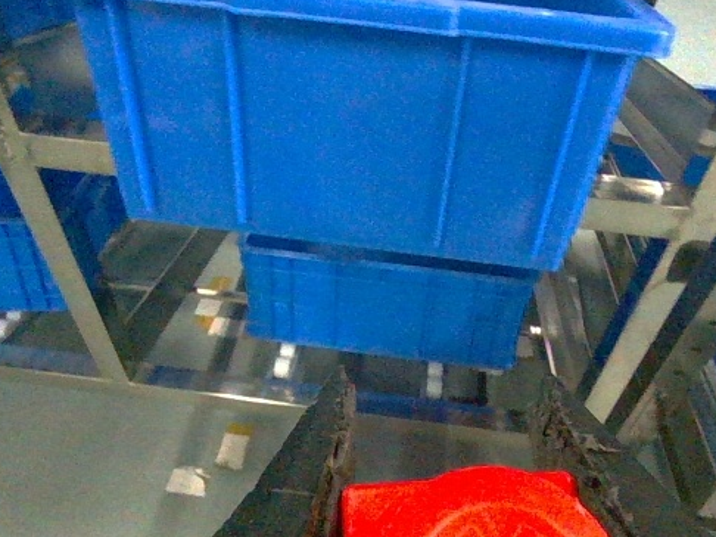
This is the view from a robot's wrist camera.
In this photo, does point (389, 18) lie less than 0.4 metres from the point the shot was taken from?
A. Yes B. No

A.

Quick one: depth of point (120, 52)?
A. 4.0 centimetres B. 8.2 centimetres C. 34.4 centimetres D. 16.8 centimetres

C.

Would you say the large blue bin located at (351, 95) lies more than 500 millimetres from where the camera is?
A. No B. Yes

A.

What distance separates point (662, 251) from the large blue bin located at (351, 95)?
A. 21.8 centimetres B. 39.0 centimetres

B.

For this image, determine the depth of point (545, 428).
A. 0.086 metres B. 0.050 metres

A.

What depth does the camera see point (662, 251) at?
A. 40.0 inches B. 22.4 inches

B.

